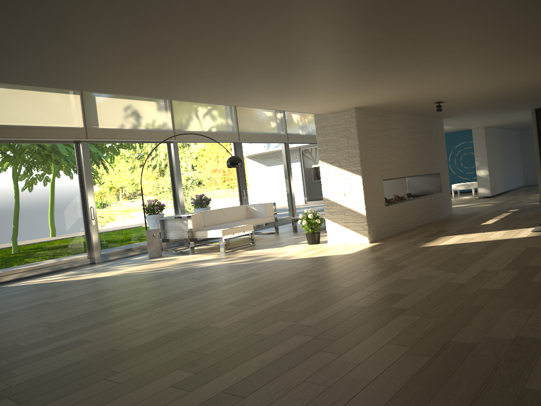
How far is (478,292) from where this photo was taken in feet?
11.5

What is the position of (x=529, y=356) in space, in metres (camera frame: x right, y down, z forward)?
(1.26, 0.77, 2.28)

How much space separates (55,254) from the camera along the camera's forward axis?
7.49m

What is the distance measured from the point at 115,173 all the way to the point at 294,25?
242 inches

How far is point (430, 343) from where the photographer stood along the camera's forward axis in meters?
2.58

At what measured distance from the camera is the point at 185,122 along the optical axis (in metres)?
9.48

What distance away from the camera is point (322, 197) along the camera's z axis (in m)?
13.5

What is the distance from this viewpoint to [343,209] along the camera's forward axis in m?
6.91

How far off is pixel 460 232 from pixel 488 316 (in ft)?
13.4

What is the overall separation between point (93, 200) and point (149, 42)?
5.56m

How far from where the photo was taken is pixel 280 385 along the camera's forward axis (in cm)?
226

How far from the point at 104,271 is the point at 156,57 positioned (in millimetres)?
4475

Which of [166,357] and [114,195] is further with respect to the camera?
[114,195]

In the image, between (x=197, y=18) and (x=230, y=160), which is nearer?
(x=197, y=18)

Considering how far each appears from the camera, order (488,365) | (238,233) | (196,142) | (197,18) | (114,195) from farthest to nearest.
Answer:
1. (196,142)
2. (114,195)
3. (238,233)
4. (197,18)
5. (488,365)

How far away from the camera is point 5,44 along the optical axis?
8.93 feet

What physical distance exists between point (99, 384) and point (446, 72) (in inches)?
171

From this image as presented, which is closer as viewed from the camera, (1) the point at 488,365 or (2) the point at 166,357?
(1) the point at 488,365

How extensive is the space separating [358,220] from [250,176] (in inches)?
184

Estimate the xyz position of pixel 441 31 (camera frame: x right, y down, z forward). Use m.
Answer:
(1.26, -1.22, 3.44)

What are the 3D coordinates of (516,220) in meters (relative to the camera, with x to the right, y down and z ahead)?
(3.90, 0.38, 7.42)

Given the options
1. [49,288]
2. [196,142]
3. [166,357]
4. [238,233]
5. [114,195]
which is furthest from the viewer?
[196,142]

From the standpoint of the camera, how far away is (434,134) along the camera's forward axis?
9.08m
